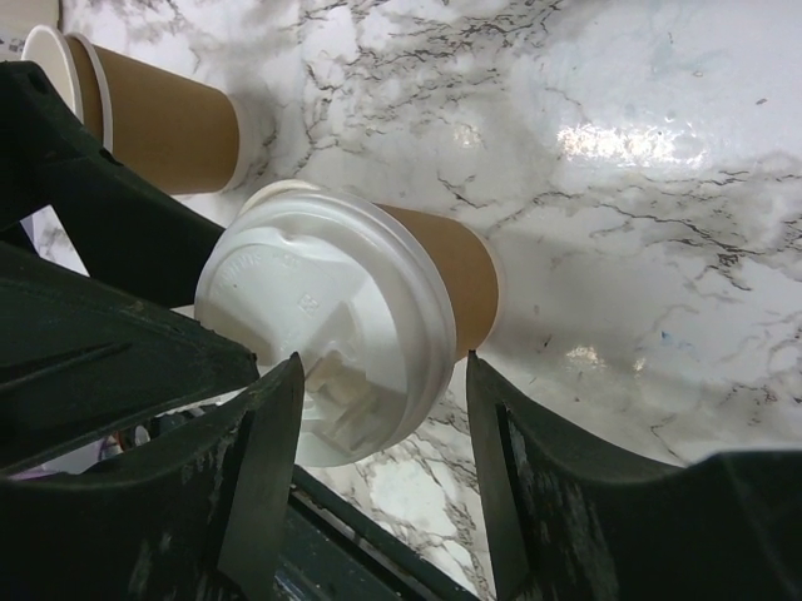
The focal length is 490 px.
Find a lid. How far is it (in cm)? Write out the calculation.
Position in the image: (316, 274)
Edges: (253, 203), (412, 429)
Span in pixels = √((412 − 253)² + (429 − 203)²) = 276 px
Actual span ≈ 8.2 cm
Distance = focal length × actual span / span in pixels = 490 × 8.2 / 276 = 14.6 cm
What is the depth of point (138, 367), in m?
0.135
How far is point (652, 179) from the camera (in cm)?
17.2
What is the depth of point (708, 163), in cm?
16.1
